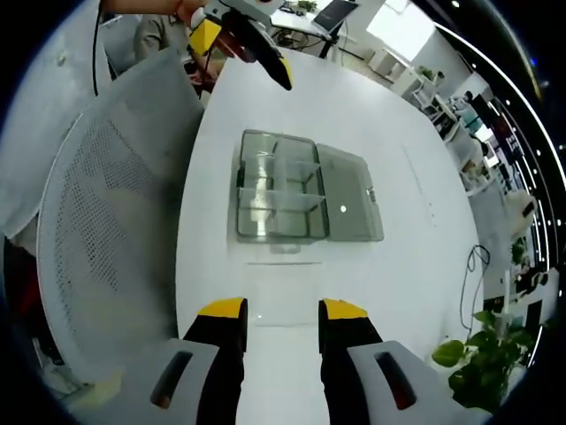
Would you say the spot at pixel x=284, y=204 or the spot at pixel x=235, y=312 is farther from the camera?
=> the spot at pixel x=284, y=204
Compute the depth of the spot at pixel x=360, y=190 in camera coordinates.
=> 31.0 cm
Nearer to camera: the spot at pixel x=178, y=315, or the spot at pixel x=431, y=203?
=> the spot at pixel x=178, y=315
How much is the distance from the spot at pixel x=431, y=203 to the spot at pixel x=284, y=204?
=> 46.7 cm
